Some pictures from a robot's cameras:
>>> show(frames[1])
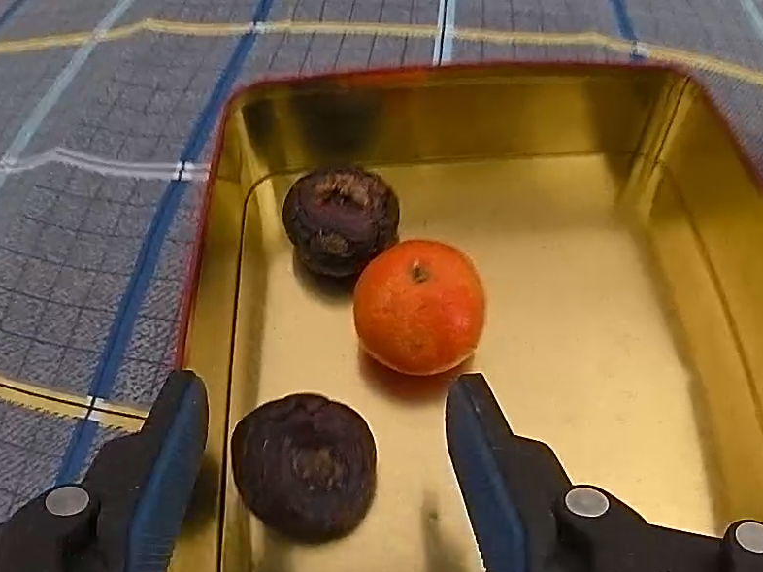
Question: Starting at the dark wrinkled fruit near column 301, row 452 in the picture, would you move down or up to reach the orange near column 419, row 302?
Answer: up

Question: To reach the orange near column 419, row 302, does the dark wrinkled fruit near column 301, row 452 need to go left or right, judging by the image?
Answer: right

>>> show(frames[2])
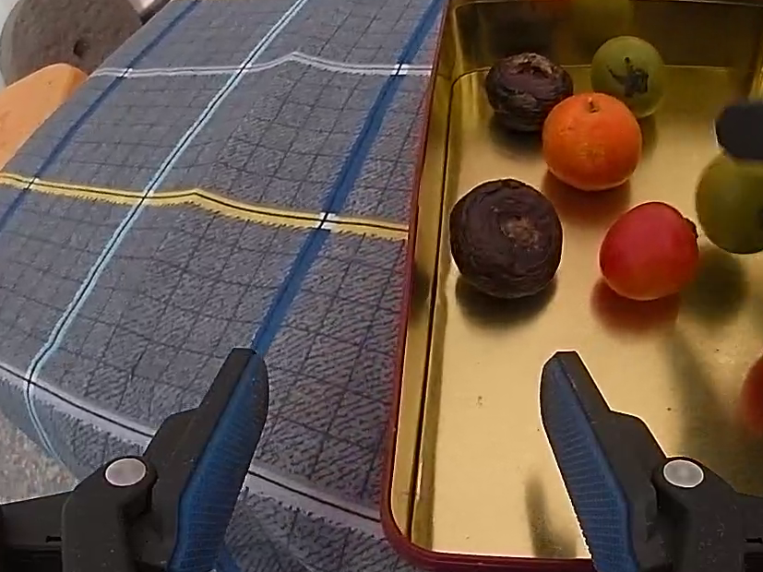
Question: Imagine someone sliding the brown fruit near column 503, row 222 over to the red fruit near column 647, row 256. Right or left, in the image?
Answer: right

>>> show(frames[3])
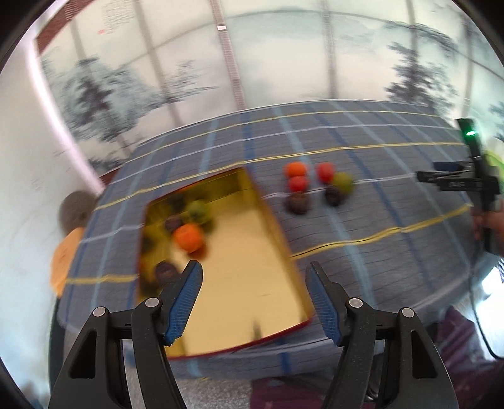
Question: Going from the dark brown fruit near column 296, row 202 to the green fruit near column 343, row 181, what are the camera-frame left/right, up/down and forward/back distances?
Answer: right by 7.3 cm, up by 3.2 cm and back by 0.4 cm

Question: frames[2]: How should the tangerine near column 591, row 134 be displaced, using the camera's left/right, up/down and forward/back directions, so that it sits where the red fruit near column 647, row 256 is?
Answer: right by 0.7 cm, down by 4.2 cm and back by 3.5 cm

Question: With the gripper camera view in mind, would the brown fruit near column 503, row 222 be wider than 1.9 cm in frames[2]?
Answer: yes

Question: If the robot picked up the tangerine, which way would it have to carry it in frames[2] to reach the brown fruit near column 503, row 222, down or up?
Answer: down

